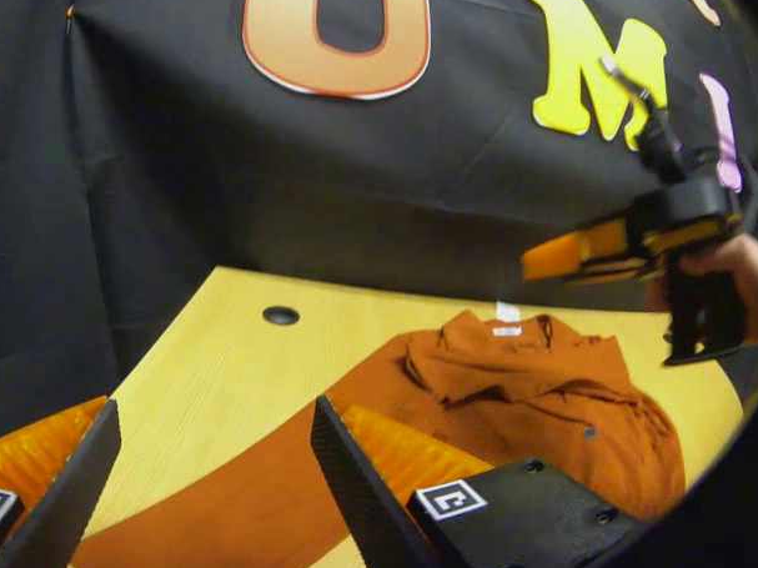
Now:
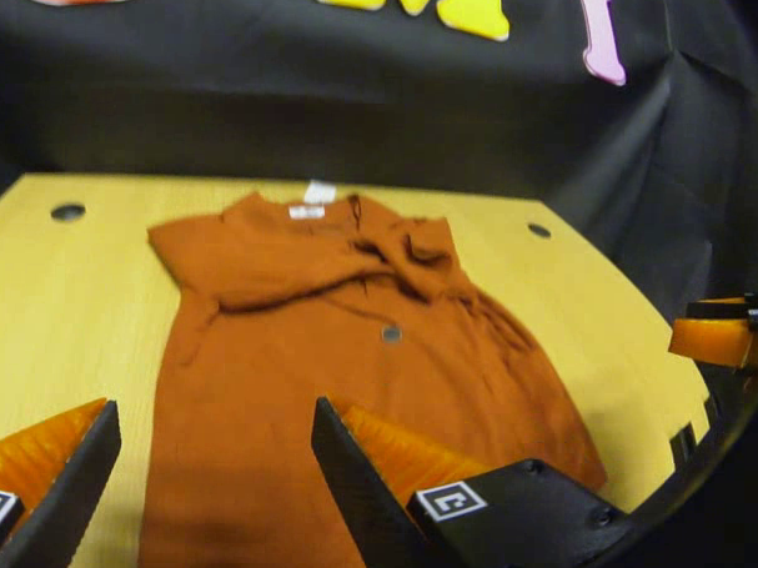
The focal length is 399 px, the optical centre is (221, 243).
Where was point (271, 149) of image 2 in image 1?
[473, 267]
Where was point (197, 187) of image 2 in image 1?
[398, 299]
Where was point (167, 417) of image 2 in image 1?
hidden
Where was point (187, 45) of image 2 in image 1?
[422, 159]
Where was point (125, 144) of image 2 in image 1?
[342, 248]
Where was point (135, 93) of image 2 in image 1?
[366, 198]
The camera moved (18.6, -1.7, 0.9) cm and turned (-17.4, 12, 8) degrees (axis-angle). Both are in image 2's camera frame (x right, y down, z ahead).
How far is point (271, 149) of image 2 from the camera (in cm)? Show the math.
Match in image 1: (473, 267)
Lens distortion: too large to triangulate
Depth by eye ~ 56.2 cm
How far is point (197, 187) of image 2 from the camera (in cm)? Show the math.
Match in image 1: (398, 299)
Lens distortion: too large to triangulate
Depth by eye ~ 61.3 cm
